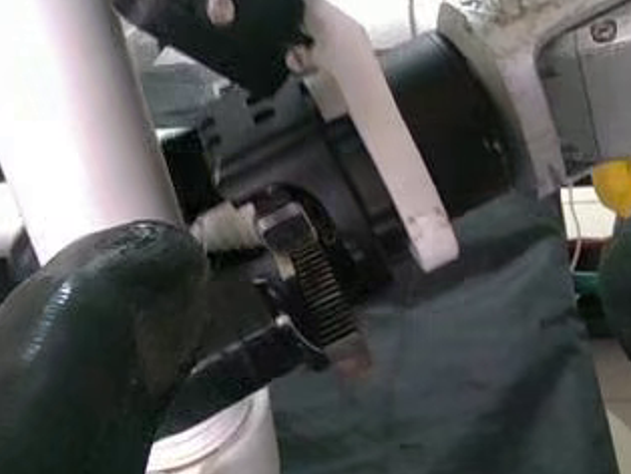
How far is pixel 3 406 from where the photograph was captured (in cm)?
6.4

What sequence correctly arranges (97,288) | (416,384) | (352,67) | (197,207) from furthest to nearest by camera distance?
(416,384)
(197,207)
(352,67)
(97,288)

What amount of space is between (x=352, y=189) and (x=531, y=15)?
0.205 feet

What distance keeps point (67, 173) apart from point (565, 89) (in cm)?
13.1

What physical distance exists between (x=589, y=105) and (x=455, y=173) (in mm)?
38

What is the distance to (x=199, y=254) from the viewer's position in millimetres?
103

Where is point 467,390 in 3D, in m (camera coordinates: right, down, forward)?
(0.060, 0.059, 0.315)

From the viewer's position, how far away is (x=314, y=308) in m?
0.204

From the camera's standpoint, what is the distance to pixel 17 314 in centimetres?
7.5

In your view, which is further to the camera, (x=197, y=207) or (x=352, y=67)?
(x=197, y=207)

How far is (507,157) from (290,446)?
0.472 feet

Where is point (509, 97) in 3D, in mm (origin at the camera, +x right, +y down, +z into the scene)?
(49, -35, 202)

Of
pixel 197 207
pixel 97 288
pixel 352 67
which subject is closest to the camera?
pixel 97 288

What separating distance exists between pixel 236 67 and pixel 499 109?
0.069 metres

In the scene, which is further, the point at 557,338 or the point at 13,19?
the point at 557,338

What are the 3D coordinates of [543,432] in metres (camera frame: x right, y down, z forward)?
(0.083, 0.071, 0.292)

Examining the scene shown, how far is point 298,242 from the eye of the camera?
0.200m

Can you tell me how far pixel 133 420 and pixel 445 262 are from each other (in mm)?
133

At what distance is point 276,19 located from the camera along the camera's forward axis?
18.1 centimetres

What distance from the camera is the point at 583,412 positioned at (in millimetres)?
298

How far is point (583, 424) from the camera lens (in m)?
0.293

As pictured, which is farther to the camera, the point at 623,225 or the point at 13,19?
the point at 13,19

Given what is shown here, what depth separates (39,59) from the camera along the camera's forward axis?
0.203 meters
